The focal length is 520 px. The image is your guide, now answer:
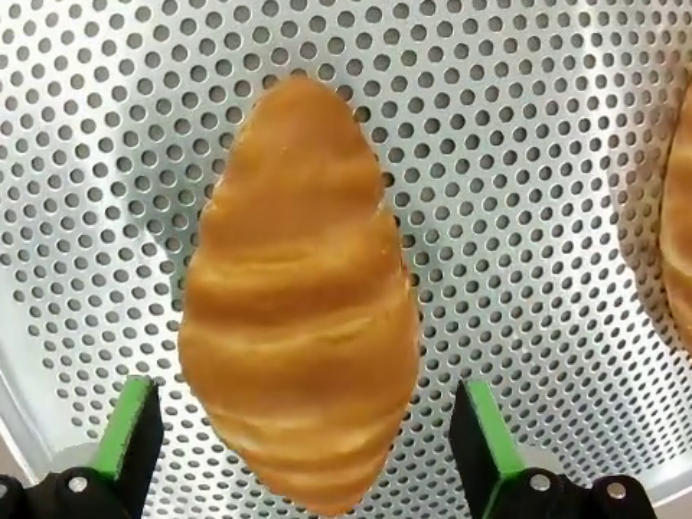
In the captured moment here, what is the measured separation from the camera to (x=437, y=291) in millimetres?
174

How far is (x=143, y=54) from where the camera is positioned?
13.4 centimetres

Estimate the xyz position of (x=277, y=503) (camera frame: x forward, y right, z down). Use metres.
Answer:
(0.204, -0.027, 0.103)

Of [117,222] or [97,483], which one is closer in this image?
[97,483]

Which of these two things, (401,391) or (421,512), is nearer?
(401,391)

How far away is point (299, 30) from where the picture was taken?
0.137 metres

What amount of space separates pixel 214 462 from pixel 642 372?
18.5cm

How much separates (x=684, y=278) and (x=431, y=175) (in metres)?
0.100

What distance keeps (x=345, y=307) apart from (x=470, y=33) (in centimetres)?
8.9

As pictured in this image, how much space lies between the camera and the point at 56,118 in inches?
5.39

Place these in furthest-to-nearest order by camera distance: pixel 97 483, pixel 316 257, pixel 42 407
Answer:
1. pixel 42 407
2. pixel 316 257
3. pixel 97 483

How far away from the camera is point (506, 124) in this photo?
0.155m

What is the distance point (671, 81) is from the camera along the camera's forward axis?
15.5 cm

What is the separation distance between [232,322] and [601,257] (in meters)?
0.133

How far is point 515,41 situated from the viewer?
14.6cm

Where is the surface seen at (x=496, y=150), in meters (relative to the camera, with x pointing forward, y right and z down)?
(0.158, 0.048, -0.034)

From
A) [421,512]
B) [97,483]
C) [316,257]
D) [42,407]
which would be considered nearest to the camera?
[97,483]

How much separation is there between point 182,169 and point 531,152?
0.358ft

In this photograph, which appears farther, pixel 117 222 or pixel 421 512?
pixel 421 512

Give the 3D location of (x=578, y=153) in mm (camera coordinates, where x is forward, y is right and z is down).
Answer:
(161, 78, -35)

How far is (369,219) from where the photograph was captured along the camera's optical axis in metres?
0.129

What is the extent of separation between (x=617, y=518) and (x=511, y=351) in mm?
110

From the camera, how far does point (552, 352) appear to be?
19.0 centimetres
